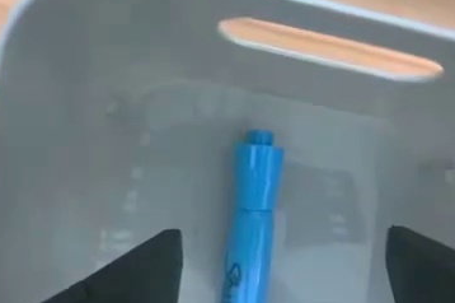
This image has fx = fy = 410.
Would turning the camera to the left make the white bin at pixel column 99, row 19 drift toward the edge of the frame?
no
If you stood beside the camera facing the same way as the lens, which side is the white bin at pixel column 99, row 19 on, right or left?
left
